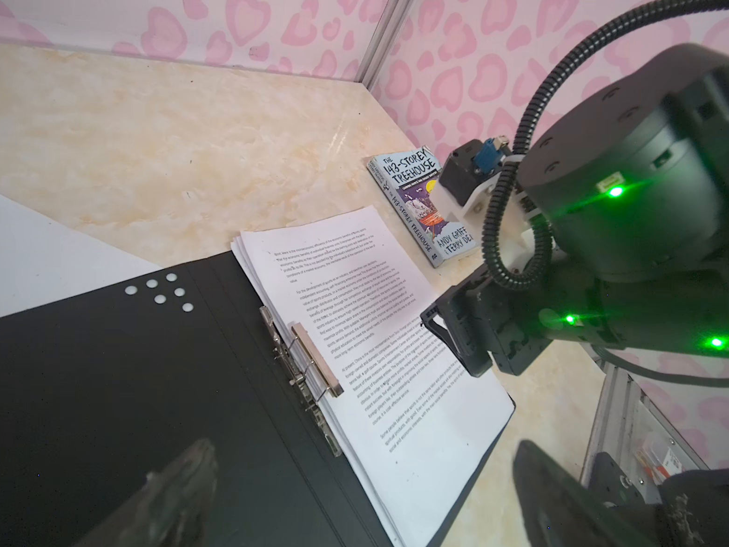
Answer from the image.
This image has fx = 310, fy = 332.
With the least rotation, the arm should get the black folder off the edge of the image. Should the camera yaw left or right? right
Would a gripper nudging the black folder straight to the image's closest side edge push it left or right? left
